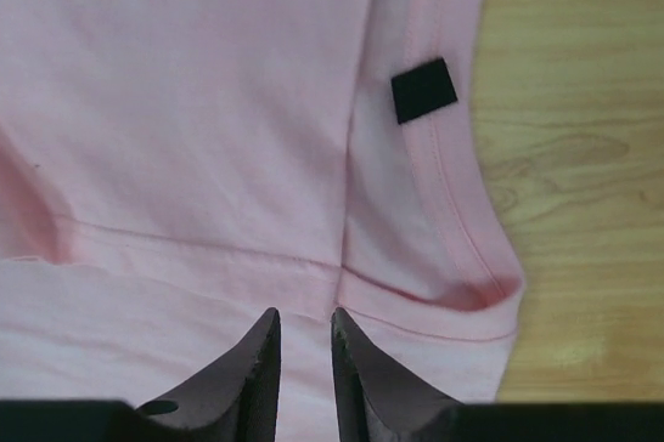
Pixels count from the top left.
Across the image, toward the black tag, which way does the pink cloth located at x=186, y=130 need to go? Left or right?
=> Right
Please say whether the black tag is too wide for gripper fingers that open to 0.9 centimeters. Return a boolean.
=> True
